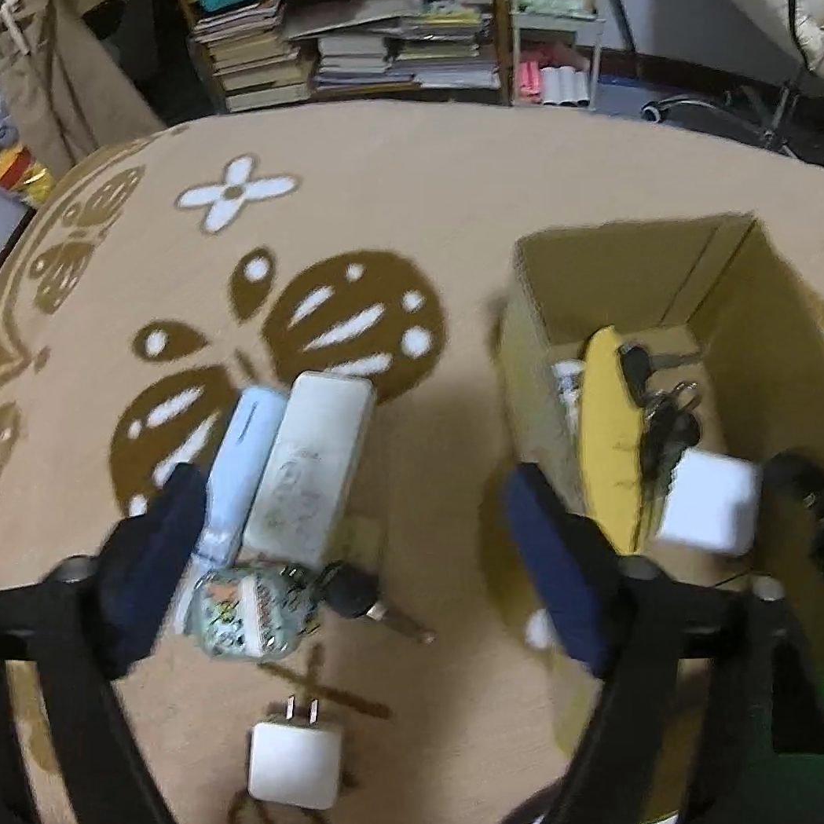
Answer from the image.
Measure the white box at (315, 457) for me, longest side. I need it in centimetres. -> 11.3 centimetres
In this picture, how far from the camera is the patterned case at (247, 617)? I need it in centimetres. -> 21.9 centimetres
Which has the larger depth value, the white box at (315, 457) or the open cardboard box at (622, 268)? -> The white box
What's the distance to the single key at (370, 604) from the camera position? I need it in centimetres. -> 22.9 centimetres
